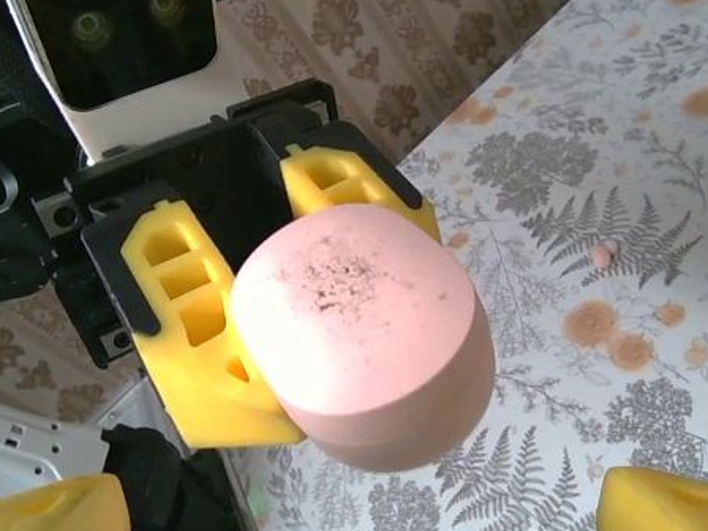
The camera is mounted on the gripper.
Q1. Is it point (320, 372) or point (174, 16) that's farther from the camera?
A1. Point (174, 16)

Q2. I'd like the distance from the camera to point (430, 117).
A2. Approximately 83.9 cm

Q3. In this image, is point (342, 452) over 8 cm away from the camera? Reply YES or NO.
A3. YES

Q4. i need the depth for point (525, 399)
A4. Approximately 46.8 cm

